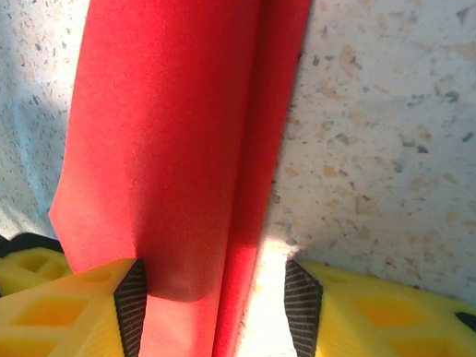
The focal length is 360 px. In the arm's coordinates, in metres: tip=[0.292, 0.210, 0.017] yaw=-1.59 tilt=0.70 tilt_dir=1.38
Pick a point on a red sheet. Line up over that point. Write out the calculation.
Red sheet: pixel (186, 68)
Going straight down, the gripper lands at: (235, 261)
Error right in the image ≈ -0.010 m
Error up in the image ≈ 0.052 m
Image right, in the arm's axes = (cos(yaw), sin(yaw)) = (cos(-1.59), sin(-1.59)) = (-0.019, -1.000)
Image up, in the arm's axes = (-sin(yaw), cos(yaw)) = (1.000, -0.019)
Move = error right × image right + error up × image up = -0.010 × (-0.019, -1.000) + 0.052 × (1.000, -0.019) = (0.052, 0.009) m
New position = tip + move = (0.292, 0.210) + (0.052, 0.009) = (0.344, 0.219) m
Distance to move = √(0.052² + 0.009²) = 0.053 m
Lined up before the move (within 0.02 m)? 0.053 ≥ 0.02, so no
